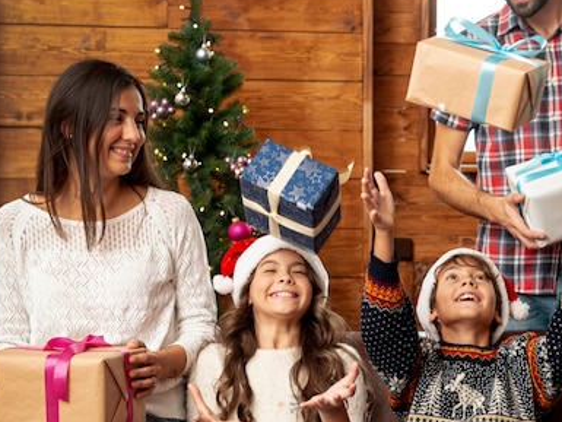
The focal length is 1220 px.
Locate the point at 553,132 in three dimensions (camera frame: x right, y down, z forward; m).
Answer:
(0.60, -0.17, 2.64)

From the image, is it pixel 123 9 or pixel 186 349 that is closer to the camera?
pixel 186 349

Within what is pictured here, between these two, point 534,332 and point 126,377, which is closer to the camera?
point 126,377

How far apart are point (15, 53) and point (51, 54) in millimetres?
119

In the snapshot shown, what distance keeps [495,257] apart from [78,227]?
36.0 inches

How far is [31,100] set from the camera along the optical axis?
4.10m

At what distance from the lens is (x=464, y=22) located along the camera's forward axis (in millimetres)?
2380

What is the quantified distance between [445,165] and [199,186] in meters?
1.08

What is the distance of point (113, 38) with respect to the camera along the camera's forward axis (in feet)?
13.5

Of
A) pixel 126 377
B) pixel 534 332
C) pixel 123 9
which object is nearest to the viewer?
pixel 126 377

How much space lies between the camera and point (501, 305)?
91.9 inches

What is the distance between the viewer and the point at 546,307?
2602 mm

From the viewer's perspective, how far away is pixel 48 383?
1.97 meters

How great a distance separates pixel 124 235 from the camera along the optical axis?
2347mm

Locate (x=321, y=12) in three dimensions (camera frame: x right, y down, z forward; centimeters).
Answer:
(14, -68, 414)

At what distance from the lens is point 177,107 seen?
3655 mm

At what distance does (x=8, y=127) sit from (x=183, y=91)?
77 cm

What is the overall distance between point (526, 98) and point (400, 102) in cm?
200

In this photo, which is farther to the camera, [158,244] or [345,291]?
[345,291]

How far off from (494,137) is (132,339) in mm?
954

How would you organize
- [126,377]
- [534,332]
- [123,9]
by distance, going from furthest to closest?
1. [123,9]
2. [534,332]
3. [126,377]

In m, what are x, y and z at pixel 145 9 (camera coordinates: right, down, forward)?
(-0.45, -0.67, 4.11)

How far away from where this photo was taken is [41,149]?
7.79 feet
